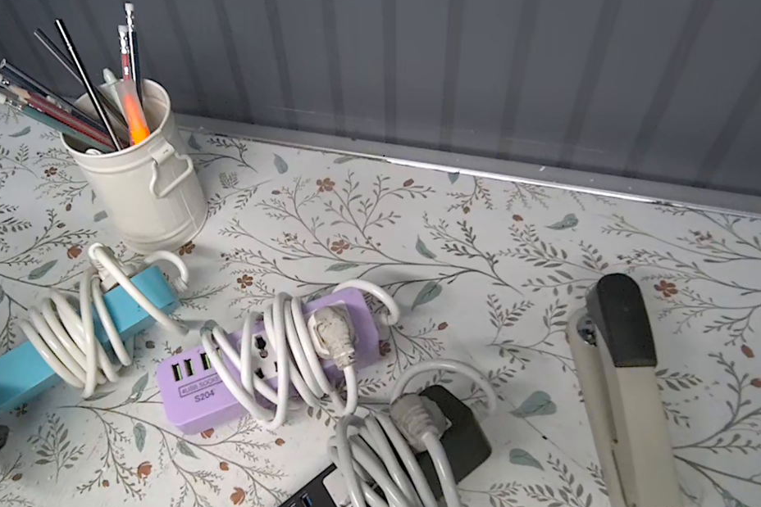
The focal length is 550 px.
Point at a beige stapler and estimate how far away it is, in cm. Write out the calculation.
Position in the image: (625, 404)
Edges: (587, 412), (661, 394)
Size in pixels = √((661 - 587)² + (412 - 394)²) = 76 px
Real size ≈ 4.9 cm
Distance from the camera = focal length × real size / size in pixels = 550 × 4.9 / 76 = 35.5 cm
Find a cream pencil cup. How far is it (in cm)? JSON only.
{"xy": [138, 183], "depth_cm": 45.5}
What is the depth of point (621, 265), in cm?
44.0
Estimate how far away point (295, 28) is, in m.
0.515
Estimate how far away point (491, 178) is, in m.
0.510
